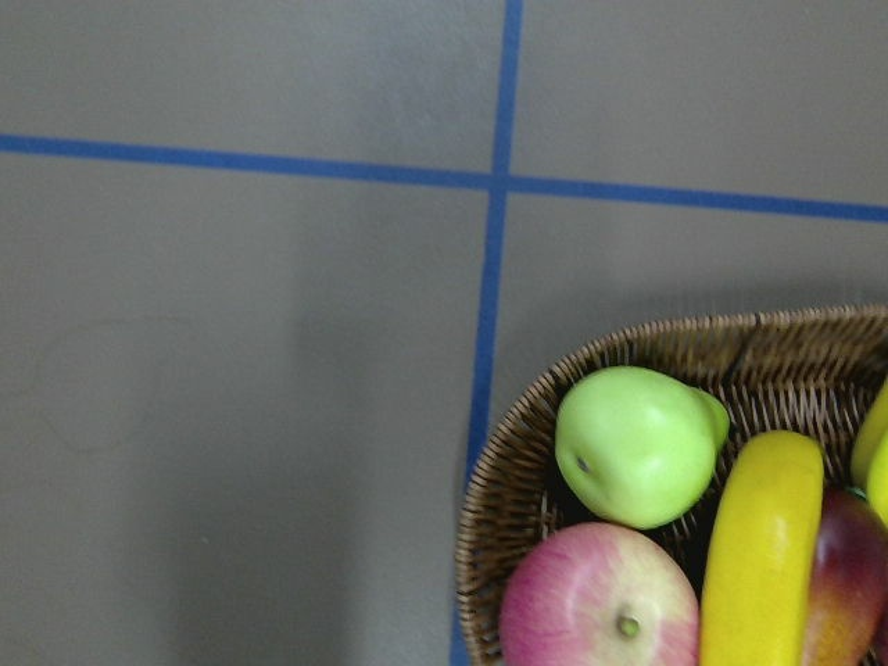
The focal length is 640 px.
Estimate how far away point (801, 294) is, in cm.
35.9
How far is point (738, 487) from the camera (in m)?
0.28
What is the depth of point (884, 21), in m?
0.38
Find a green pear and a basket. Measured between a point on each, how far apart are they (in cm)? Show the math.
Green pear: at (633, 444), depth ≈ 26.8 cm
Basket: at (654, 339), depth ≈ 30.7 cm
Offset across the image ≈ 4.9 cm
Depth offset = 30.7 − 26.8 = 3.9 cm
Total distance = √(offset across the image² + depth offset²) = √(4.9² + 3.9²) = 6.3 cm
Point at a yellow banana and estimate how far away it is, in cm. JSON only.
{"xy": [756, 555], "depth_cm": 25.9}
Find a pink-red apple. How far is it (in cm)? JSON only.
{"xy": [598, 604], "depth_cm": 25.5}
